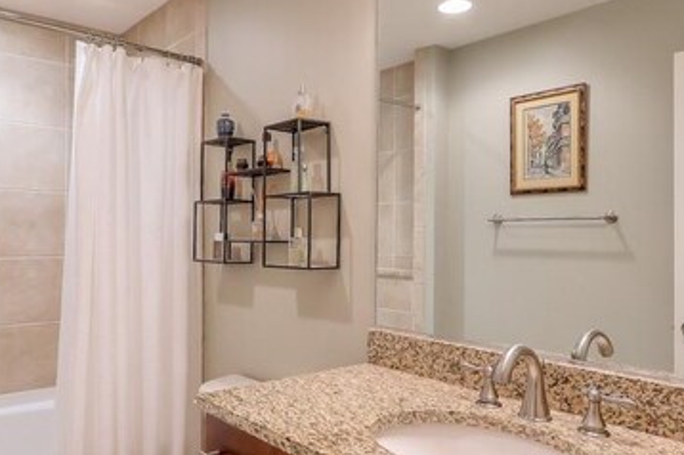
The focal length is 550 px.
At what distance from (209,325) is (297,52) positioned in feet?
3.98

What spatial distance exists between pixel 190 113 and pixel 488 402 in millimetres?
1701

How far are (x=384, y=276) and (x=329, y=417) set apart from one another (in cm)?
61

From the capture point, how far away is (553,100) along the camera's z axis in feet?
4.35

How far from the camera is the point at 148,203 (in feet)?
7.21

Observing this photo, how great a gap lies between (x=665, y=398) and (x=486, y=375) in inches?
13.0

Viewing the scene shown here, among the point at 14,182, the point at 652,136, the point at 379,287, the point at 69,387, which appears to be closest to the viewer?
the point at 652,136

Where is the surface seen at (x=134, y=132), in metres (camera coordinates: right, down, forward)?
(-0.86, -0.39, 2.20)

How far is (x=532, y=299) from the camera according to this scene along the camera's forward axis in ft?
4.47

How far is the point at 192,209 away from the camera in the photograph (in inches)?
91.1

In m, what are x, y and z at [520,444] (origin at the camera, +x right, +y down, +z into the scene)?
(0.35, 0.44, 1.13)

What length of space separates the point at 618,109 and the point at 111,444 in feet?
6.68

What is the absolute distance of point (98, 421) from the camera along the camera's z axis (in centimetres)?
206

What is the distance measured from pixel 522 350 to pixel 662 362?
0.27 m

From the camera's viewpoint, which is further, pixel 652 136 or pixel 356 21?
pixel 356 21

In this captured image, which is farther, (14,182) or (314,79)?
(14,182)

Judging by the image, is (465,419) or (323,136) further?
(323,136)

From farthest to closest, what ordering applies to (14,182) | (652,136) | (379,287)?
1. (14,182)
2. (379,287)
3. (652,136)

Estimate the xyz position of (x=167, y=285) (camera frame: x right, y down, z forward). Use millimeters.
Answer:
(-739, 245, 2246)

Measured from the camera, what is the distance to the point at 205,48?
2.39 m

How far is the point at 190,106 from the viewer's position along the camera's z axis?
2.32 m

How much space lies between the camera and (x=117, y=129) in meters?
2.12

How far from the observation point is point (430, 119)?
1.56 meters
